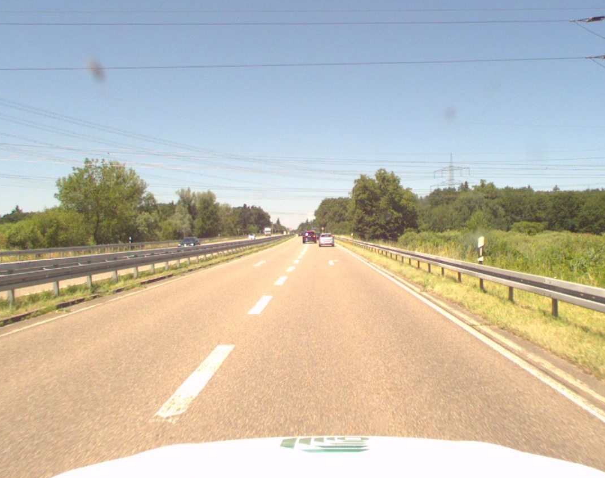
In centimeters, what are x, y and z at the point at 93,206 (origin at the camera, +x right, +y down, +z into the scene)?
(-2750, -427, 7325)

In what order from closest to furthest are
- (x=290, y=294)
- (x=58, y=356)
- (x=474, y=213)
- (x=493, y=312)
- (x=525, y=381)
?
(x=525, y=381) → (x=58, y=356) → (x=493, y=312) → (x=290, y=294) → (x=474, y=213)

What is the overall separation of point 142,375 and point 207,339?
199 centimetres

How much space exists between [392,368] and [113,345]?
13.2 ft

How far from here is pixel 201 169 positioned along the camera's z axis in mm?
64693

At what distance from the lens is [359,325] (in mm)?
8899

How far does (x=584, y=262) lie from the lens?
24970 mm

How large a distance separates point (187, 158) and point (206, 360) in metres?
50.4

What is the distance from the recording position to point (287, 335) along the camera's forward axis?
26.9ft

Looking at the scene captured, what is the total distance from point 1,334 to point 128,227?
6686 centimetres

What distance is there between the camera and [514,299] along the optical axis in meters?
10.9

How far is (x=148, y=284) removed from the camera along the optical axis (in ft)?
56.5

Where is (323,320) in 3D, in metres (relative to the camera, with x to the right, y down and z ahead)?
(0.40, 1.40, 9.52)

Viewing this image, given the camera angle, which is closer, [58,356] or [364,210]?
[58,356]

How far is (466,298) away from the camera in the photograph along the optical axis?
1131cm

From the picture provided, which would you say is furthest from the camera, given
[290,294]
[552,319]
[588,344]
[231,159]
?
[231,159]

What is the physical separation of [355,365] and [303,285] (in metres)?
9.95

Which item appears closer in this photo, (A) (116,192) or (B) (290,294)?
(B) (290,294)

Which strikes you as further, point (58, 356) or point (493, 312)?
point (493, 312)

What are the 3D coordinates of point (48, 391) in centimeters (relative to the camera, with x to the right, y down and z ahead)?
(-251, 150, 554)

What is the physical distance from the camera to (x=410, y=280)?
1689 centimetres

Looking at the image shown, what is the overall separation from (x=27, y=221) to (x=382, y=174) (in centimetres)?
4532

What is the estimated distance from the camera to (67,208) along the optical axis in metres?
71.8
